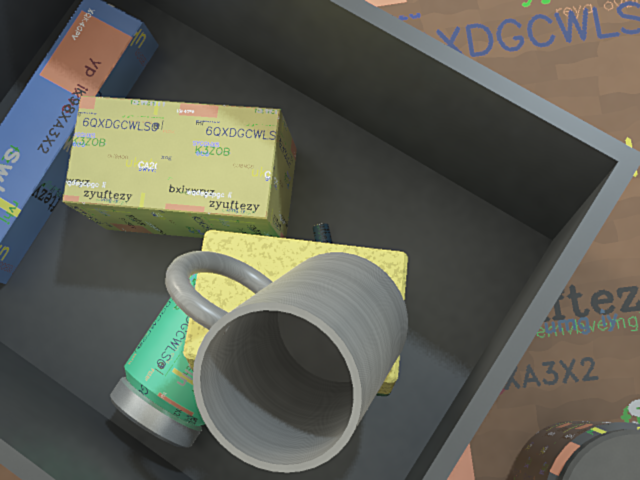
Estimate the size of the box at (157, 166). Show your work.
Physical size ≈ 13.4 cm
Opposite edges: (69, 161), (292, 176)
Size in pixels = √((292 − 69)² + (176 − 161)²) = 224 px
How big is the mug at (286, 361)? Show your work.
Physical size ≈ 8.4 cm
Opposite edges: (285, 471), (287, 272)
Size in pixels = √((287 − 285)² + (471 − 272)²) = 199 px
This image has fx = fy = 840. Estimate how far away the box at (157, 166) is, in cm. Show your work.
Depth = focal length × physical size / size in pixels = 840 × 13.4 / 224 = 50.2 cm
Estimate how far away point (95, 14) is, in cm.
54.5
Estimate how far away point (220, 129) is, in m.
0.48
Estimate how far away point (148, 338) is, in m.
0.48
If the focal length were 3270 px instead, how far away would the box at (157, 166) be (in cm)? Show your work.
Depth = focal length × physical size / size in pixels = 3270 × 13.4 / 224 = 195.6 cm
